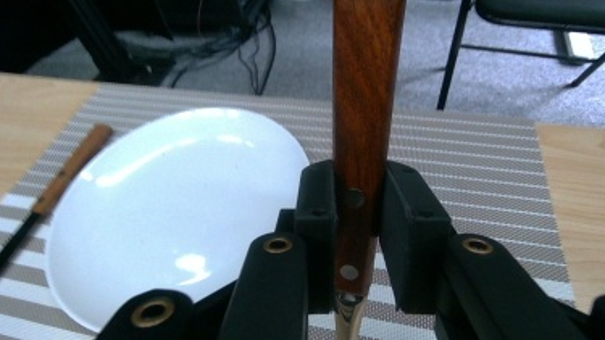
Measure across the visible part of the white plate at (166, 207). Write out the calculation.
True size: about 20.3 cm
Edge pixels: (45, 274), (301, 147)
Size in pixels = sqrt((301 - 45)^2 + (274 - 147)^2) = 286 px
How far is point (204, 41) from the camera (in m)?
1.513
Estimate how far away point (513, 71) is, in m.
1.217
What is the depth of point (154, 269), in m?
0.249
